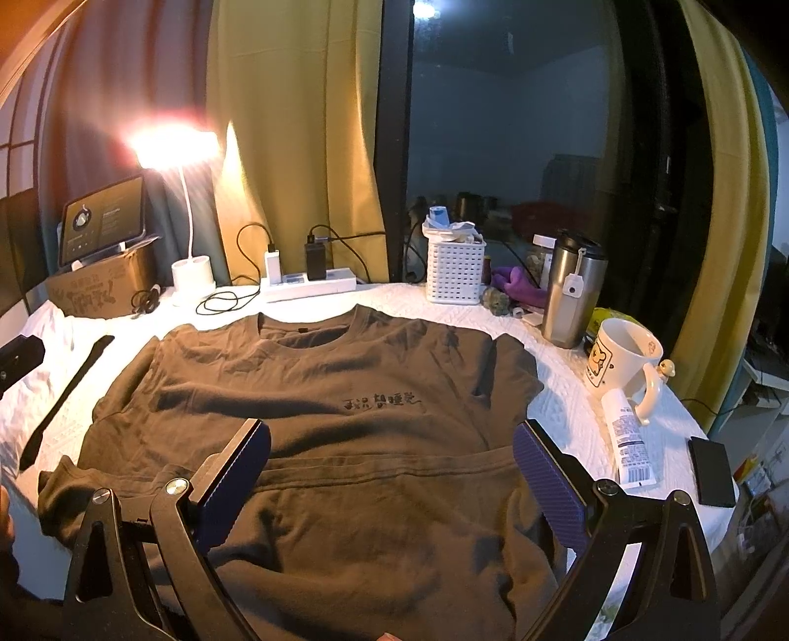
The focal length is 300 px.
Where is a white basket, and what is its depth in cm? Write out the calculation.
Location: (456, 271)
Opposite edges: (427, 271), (481, 273)
Apparent size = √((481 - 427)² + (273 - 271)²) = 54 px
Physical size ≈ 9.6 cm
Depth = focal length × physical size / apparent size = 300 × 9.6 / 54 = 53.3 cm
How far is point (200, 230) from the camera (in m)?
0.515
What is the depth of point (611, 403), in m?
0.270
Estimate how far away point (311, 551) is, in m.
0.177
